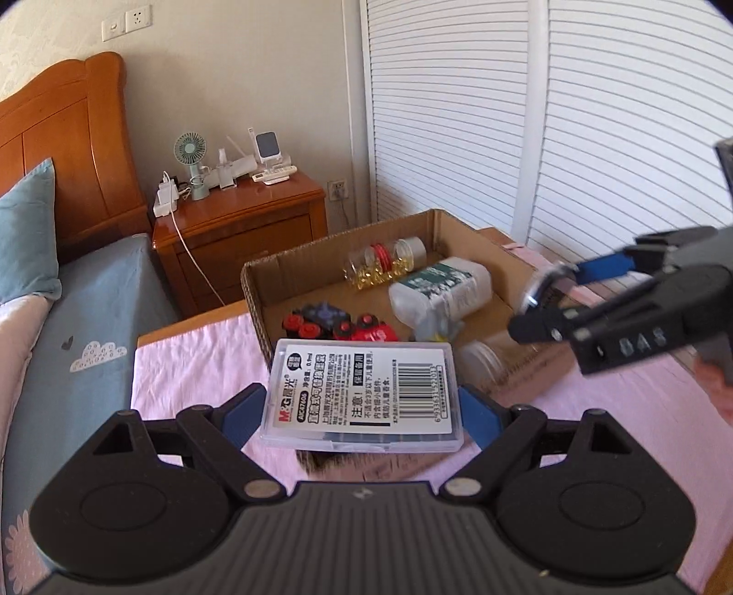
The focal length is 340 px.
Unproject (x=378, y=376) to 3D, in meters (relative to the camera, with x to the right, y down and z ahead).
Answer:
(0.007, 0.031, 0.150)

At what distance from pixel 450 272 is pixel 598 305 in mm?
197

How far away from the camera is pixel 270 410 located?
5.43 inches

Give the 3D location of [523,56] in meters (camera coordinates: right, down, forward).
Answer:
(0.321, -0.501, 0.488)

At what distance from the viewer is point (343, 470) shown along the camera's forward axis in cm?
17.3

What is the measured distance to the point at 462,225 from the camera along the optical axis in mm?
379

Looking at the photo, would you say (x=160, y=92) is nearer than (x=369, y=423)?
No

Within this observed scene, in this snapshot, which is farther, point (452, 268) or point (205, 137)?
point (205, 137)

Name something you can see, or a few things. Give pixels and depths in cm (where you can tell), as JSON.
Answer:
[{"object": "clear flat case", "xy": [362, 394]}, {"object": "box", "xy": [257, 293]}, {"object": "desk", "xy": [193, 366], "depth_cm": 32.8}, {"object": "clear container", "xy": [481, 362]}]

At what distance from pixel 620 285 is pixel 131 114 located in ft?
4.514

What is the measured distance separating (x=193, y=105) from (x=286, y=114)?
337 mm

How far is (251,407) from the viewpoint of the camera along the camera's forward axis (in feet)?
0.407

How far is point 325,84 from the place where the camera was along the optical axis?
3.452ft

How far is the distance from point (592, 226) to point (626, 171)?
0.133 m

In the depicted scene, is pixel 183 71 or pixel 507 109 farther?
pixel 183 71

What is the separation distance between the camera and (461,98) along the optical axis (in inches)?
28.35

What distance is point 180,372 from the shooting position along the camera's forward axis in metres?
0.324

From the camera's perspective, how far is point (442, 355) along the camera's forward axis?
0.514ft
